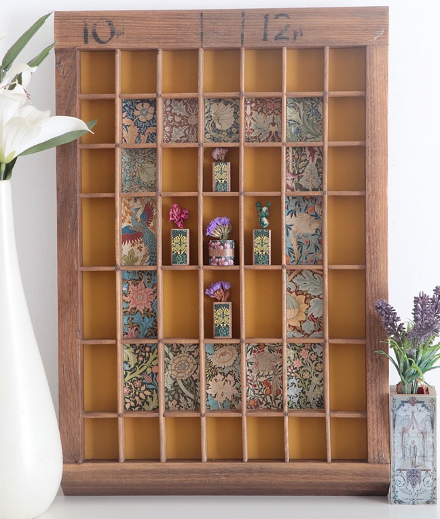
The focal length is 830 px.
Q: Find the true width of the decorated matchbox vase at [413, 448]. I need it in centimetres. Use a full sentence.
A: A gripper closing on the decorated matchbox vase at [413, 448] needs an opening of about 4.5 centimetres.
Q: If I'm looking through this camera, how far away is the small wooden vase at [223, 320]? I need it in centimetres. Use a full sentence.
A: Relative to the camera, the small wooden vase at [223, 320] sits at a depth of 91.0 centimetres.
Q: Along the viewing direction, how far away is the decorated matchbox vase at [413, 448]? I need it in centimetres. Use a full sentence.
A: The depth of the decorated matchbox vase at [413, 448] is 86.8 centimetres.
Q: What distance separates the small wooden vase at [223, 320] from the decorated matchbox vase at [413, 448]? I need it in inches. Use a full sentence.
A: The estimated distance from the decorated matchbox vase at [413, 448] to the small wooden vase at [223, 320] is 9.5 inches.
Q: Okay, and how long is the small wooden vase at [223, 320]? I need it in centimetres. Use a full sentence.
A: The estimated length of the small wooden vase at [223, 320] is 3.9 centimetres.
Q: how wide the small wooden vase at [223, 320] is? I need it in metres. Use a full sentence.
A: The estimated width of the small wooden vase at [223, 320] is 0.019 metres.
